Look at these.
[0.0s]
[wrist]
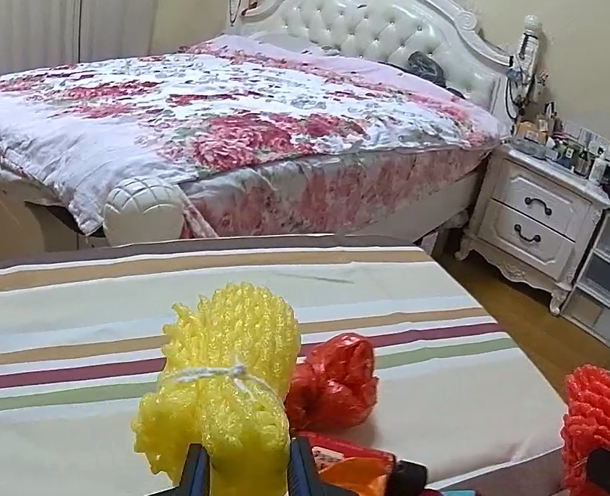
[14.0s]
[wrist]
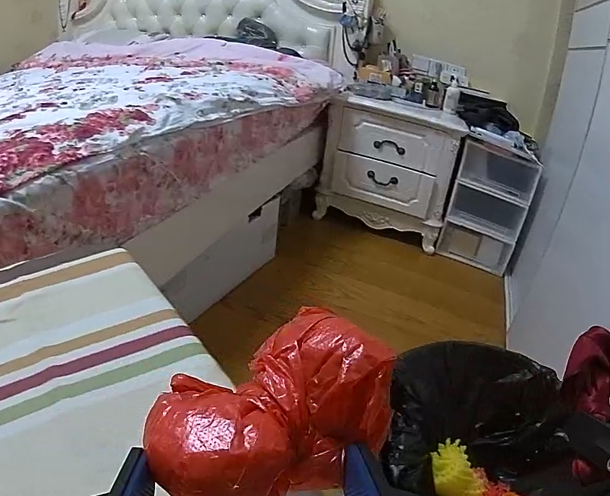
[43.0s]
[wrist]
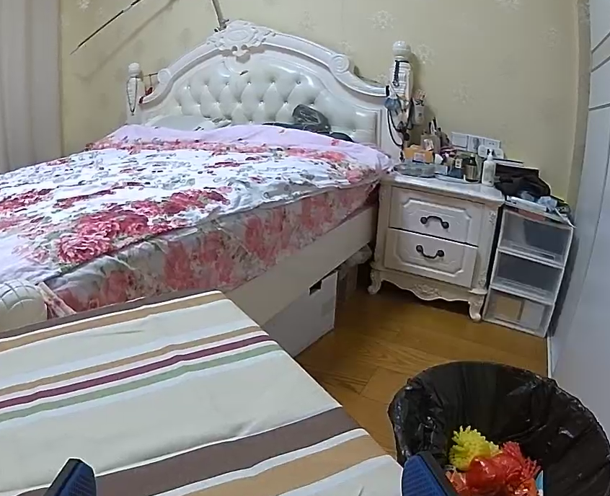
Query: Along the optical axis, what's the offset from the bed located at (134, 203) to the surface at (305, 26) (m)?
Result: 1.339
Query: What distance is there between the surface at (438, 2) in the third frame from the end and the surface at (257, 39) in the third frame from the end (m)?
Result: 1.023
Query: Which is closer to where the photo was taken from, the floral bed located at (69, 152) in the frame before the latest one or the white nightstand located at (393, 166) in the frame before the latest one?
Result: floral bed
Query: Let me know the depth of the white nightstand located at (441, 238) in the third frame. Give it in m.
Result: 1.845
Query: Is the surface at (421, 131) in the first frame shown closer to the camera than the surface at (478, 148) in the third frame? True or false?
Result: true
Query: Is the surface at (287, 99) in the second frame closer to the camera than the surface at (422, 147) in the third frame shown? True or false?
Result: true
